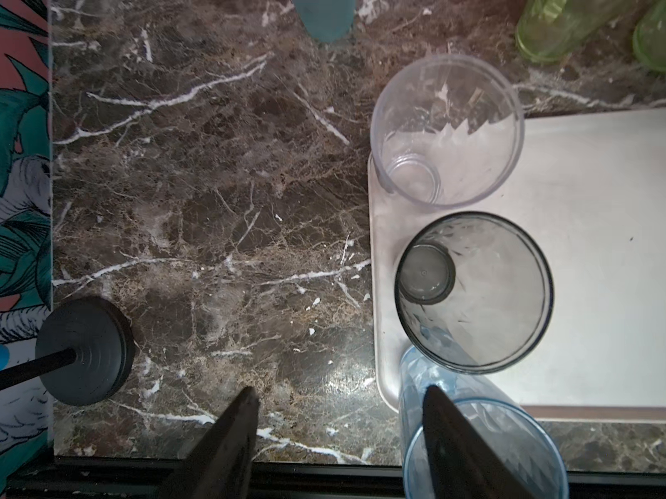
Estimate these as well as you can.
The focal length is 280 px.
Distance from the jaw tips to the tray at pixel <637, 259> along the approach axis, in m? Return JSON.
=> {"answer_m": 0.170}
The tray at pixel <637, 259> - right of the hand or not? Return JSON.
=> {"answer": true}
